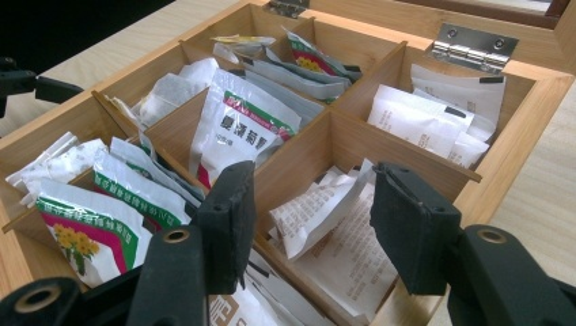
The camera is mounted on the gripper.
**Is the surface at (141, 170) nearer the camera than the crumpled white sachet @ (306, 219), or is it the reverse?**
the crumpled white sachet @ (306, 219)

**the depth at the surface at (156, 107)?**
approx. 195 millimeters

**Now determine: the surface at (97, 224) or the surface at (443, 56), which is farther from the camera?**
the surface at (443, 56)

**Does the surface at (114, 190) lie farther from the camera than the surface at (328, 173)? Answer yes or no.**
no

